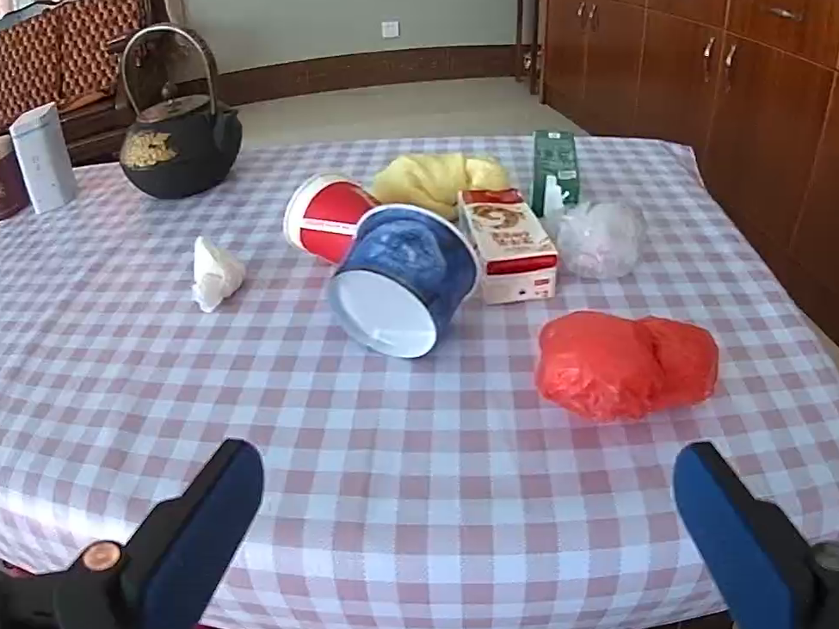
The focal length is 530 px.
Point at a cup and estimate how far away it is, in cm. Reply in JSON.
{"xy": [408, 269], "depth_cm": 27.7}
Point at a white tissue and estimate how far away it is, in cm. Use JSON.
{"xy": [217, 269], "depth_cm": 35.0}
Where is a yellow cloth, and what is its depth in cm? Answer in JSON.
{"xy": [417, 180], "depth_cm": 42.3}
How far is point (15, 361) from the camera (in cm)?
30.4
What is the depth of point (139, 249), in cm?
43.6
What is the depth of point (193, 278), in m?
0.393
